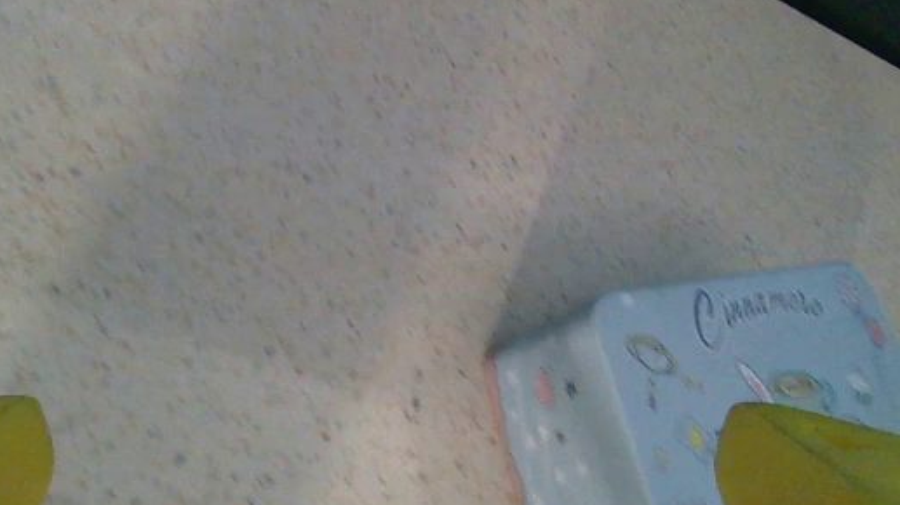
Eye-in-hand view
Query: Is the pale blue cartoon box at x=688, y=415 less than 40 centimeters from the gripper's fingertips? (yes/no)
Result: Yes.
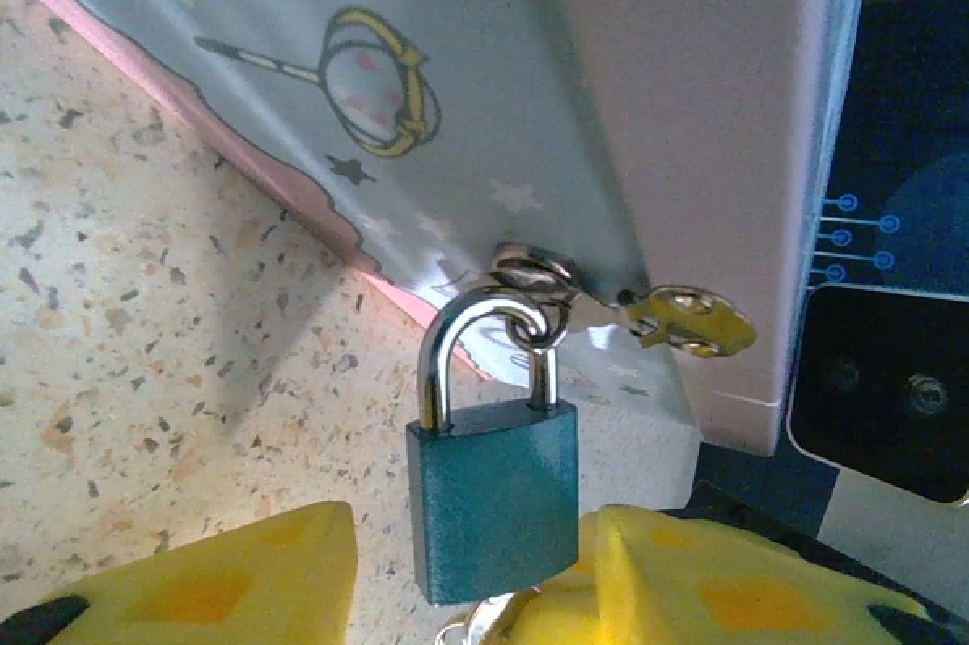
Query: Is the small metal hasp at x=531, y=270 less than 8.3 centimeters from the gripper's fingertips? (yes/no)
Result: Yes.
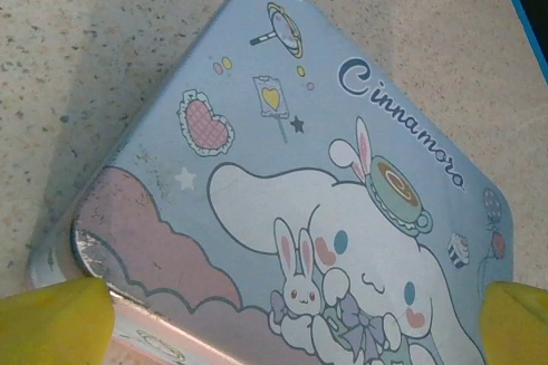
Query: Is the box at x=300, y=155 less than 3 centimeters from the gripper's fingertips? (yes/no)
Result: No.
